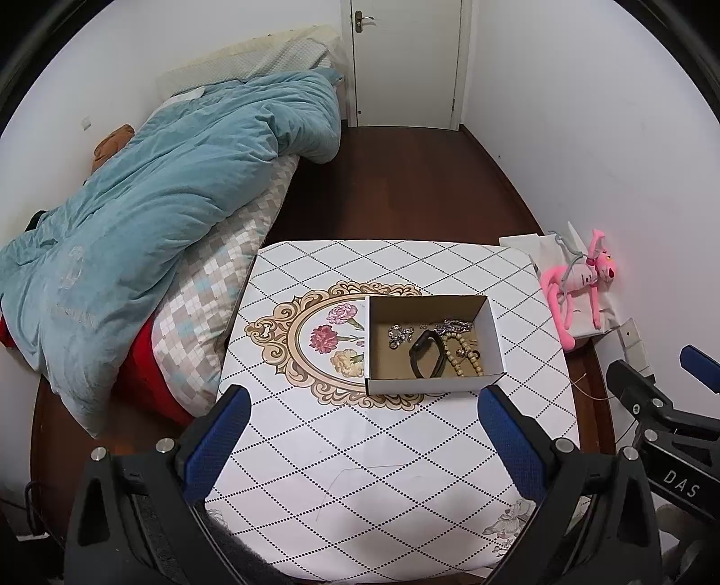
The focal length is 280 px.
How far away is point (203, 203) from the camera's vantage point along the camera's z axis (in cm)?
43.3

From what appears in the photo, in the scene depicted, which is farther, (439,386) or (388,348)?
(388,348)

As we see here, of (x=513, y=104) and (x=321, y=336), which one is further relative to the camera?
(x=513, y=104)

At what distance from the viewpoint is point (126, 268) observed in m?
0.322

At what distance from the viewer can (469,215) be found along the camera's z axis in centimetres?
126.7

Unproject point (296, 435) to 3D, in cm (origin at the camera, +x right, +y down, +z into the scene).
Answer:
(-8.9, 17.6, 33.7)

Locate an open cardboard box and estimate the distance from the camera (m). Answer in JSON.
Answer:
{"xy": [432, 383], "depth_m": 0.324}

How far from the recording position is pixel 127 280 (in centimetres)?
32.3

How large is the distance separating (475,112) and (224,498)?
2379mm

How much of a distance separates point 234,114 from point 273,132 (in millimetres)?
130

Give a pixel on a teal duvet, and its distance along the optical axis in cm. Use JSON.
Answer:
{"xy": [149, 216], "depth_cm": 35.5}

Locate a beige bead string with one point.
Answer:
(470, 356)

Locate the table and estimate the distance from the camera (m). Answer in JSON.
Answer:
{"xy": [360, 450], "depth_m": 0.326}

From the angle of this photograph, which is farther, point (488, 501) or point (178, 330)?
point (178, 330)

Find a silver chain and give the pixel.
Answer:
[457,325]

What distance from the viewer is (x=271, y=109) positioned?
60.2cm

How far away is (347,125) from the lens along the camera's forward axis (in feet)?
6.363

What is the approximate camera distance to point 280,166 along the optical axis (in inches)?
29.40

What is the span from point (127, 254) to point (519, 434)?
521 millimetres

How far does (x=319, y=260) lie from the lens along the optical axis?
0.508 metres

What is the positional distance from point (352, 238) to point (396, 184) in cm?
49.9

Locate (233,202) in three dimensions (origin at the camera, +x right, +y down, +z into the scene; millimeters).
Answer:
(-273, -219, 509)

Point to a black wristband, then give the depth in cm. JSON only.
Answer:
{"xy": [425, 360], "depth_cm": 39.2}
